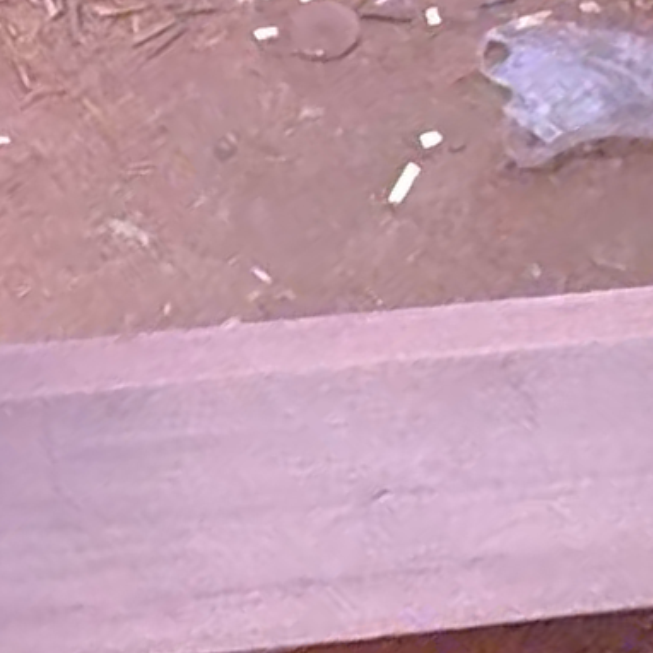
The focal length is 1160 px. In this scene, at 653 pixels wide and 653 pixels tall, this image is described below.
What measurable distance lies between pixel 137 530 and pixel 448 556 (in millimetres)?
84

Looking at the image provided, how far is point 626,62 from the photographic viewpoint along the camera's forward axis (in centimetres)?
145.9

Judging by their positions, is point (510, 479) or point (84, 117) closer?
point (510, 479)

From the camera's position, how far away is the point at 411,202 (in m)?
1.449

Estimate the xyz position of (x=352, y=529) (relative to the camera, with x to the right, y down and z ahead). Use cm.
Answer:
(0.7, 5.5, 32.0)

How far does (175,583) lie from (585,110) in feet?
4.101

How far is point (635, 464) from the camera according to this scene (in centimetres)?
32.7

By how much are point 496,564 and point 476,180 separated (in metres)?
1.171

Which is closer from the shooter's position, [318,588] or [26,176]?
[318,588]

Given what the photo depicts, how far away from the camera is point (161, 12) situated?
1.487 m

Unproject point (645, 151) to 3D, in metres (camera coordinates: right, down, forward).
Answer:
(0.391, -0.216, 1.427)

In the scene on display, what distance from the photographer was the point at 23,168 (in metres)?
1.433

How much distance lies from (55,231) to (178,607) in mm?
1161

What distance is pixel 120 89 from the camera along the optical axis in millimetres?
1464

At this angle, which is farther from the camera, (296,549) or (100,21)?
(100,21)

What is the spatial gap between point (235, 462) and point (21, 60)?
1.260 meters

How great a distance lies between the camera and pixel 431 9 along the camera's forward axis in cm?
151.0

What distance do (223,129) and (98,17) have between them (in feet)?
0.763

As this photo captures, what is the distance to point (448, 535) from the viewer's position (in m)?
0.321

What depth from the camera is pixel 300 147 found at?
1465mm

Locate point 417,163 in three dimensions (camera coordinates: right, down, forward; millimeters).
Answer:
(115, -206, 1454)
